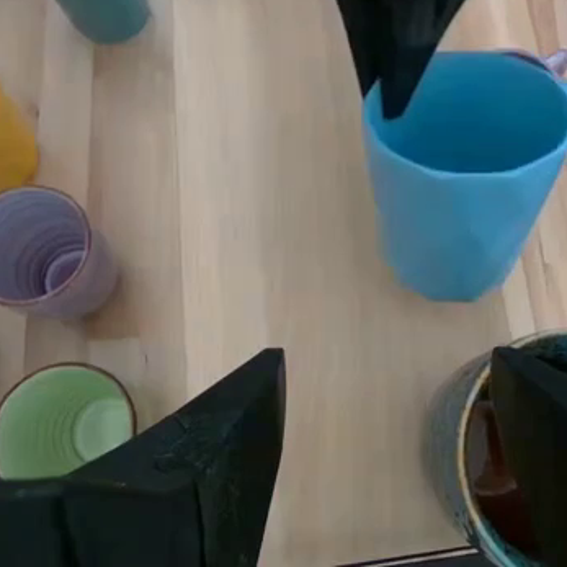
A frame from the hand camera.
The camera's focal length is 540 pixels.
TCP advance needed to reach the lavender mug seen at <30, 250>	29.6 cm.
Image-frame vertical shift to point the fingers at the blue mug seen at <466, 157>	Up.
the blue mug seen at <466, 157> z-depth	27.7 cm.
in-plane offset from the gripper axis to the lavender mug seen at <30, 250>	Left: 25.4 cm, down: 6.9 cm.
